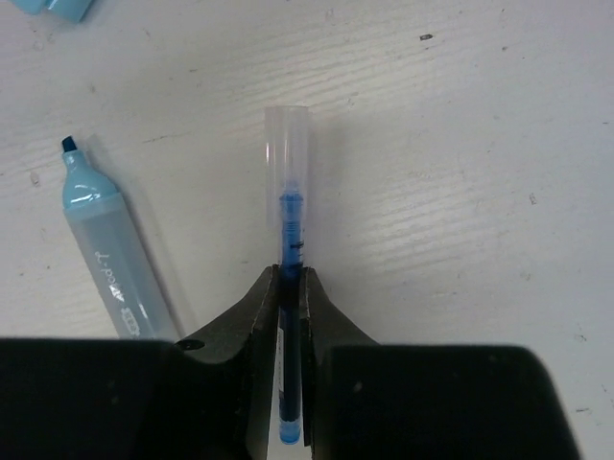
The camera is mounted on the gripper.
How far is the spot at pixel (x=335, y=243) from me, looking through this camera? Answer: It's 15.6 cm away.
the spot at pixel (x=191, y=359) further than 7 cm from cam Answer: No.
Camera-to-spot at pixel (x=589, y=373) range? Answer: I'd say 16.4 cm.
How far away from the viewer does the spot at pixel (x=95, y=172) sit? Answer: Depth: 14.8 cm.
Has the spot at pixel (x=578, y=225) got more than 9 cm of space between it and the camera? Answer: Yes.
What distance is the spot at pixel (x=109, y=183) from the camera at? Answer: Looks like 14.8 cm.
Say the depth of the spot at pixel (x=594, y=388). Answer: The camera is 16.6 cm from the spot at pixel (x=594, y=388).
